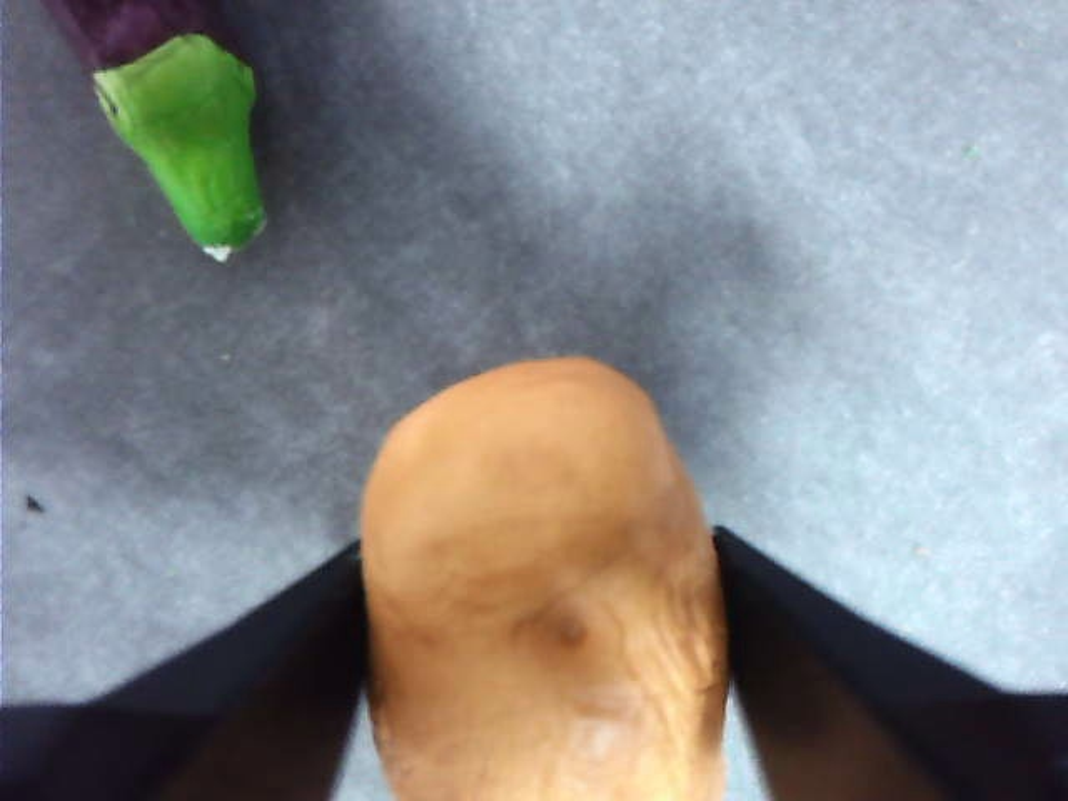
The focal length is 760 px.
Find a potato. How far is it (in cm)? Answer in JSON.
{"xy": [543, 579], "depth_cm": 9.3}
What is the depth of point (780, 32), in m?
0.137
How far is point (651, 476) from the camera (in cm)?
10.0
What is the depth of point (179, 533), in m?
0.146
